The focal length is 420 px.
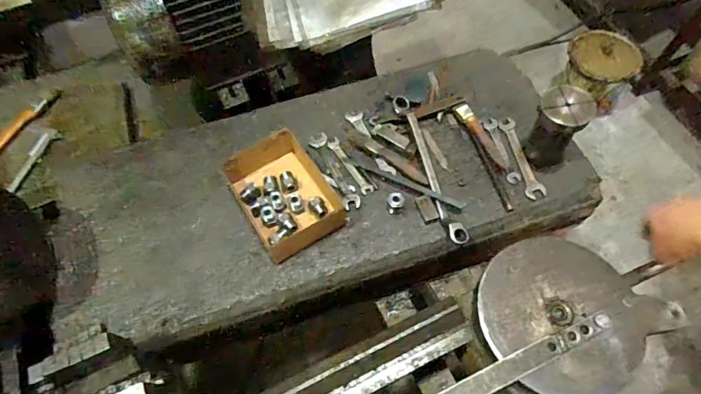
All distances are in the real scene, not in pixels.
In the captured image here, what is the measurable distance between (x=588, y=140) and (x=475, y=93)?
126.3cm

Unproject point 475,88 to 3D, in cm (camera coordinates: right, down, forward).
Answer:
(22.9, -19.8, 76.8)

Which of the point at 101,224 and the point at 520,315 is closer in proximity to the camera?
the point at 520,315

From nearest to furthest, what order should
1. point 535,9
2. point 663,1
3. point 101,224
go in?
point 101,224
point 663,1
point 535,9

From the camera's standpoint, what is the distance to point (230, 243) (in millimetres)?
595

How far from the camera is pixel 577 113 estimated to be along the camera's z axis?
53.6 centimetres

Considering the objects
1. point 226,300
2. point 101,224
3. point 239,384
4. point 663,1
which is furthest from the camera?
point 663,1

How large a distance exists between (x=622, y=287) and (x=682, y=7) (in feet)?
4.85

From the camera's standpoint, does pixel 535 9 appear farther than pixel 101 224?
Yes

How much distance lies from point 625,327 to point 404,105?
0.43 metres

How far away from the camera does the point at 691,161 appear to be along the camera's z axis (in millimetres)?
1657

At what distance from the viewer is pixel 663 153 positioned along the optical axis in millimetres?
1651

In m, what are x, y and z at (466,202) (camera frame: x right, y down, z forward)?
(0.164, 0.007, 0.591)

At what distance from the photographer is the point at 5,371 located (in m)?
0.53

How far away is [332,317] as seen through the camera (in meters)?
0.54

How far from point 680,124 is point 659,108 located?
9.7cm

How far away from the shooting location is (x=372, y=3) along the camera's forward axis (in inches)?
24.48

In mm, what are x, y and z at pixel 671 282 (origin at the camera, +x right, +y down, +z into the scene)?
(1085, 289, 1409)

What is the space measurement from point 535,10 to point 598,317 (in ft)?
7.53

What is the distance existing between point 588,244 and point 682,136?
0.68m

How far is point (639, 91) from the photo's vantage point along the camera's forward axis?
1.72 meters

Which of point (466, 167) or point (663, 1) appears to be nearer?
point (466, 167)

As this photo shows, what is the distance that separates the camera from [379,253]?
1.900 ft
